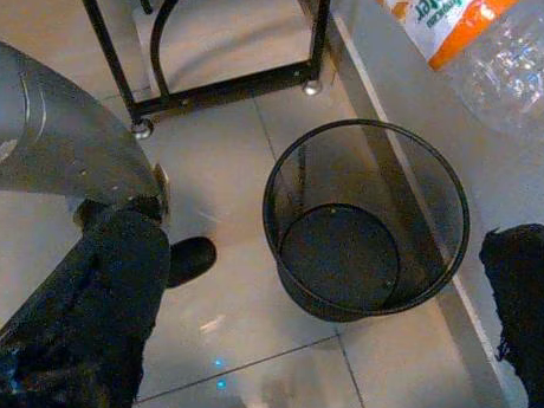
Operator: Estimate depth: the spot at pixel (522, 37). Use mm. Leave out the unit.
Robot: 200
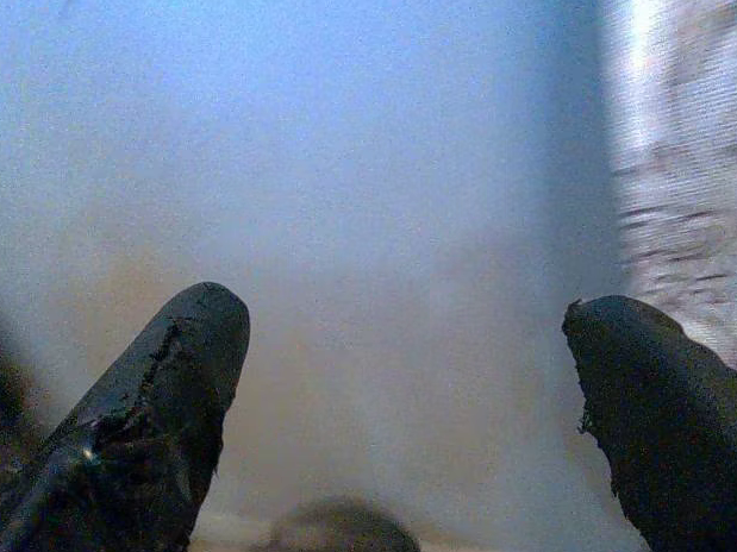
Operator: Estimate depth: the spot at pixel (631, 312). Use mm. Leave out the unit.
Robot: 88
